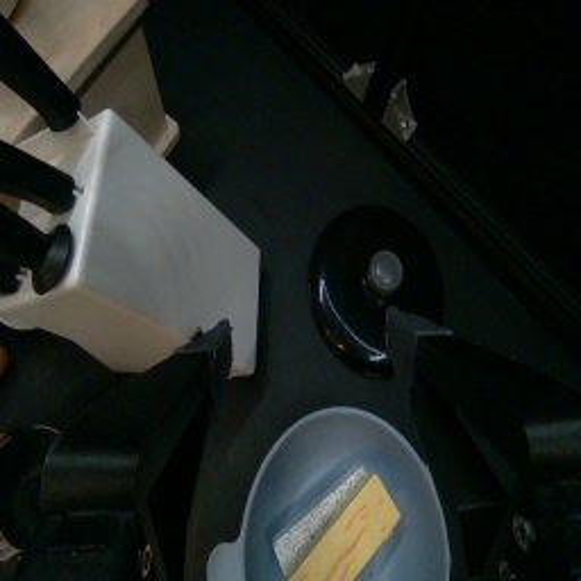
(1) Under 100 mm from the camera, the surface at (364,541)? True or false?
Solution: false
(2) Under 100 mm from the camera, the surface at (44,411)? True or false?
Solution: false
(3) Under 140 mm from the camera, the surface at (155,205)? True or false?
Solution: false
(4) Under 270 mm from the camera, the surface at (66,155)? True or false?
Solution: true
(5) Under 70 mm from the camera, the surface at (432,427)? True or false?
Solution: false
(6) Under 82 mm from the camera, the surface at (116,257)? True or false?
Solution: false
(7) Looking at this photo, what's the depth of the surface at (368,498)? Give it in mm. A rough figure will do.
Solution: about 222 mm
